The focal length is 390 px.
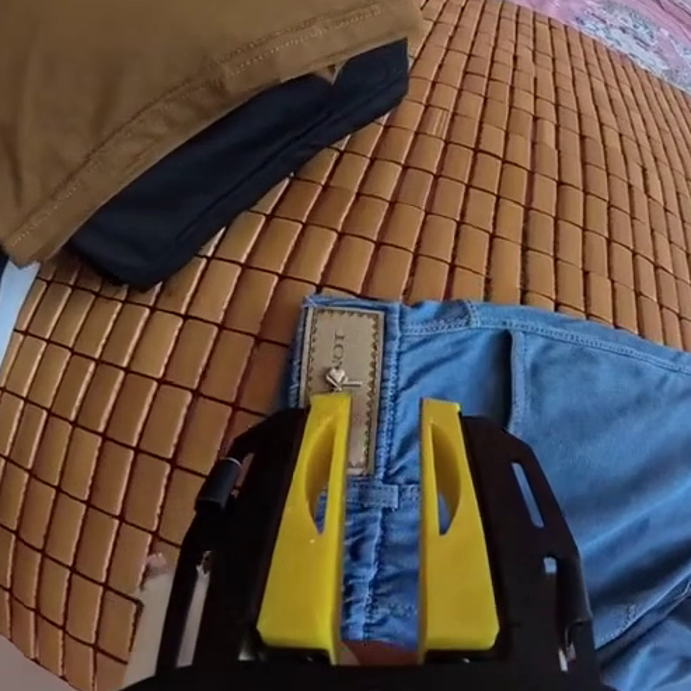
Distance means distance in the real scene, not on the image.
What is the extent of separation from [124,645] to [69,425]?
0.469 ft

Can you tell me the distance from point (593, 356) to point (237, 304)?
24.3cm

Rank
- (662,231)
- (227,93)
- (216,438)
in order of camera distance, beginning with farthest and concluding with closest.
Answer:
(662,231), (216,438), (227,93)

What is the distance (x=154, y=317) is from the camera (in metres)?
0.248

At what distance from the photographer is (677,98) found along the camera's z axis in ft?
1.407

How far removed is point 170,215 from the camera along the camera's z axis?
0.215 m

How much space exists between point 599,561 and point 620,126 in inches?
18.02

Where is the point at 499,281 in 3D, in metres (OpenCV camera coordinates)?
(0.106, -0.047, 0.262)

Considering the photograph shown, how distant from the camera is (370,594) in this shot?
0.619 feet

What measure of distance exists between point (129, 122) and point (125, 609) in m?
0.264

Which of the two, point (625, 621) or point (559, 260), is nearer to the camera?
point (625, 621)

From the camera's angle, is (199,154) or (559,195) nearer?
(199,154)

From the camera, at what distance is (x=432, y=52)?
0.375m

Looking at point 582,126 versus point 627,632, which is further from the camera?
point 582,126

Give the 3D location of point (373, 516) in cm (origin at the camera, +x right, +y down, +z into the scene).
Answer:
(1.4, 9.3, 20.1)

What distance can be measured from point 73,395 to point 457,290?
0.266 m

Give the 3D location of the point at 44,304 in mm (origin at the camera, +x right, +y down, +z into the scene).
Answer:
(-229, -37, 253)

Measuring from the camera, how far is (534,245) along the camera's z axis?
0.913ft

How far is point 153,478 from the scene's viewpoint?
0.212 meters

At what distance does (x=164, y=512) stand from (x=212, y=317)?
12.2 cm

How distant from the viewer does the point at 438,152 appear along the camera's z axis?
1.012ft

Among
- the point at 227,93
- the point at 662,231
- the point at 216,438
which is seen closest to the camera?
the point at 227,93

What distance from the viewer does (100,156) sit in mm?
166
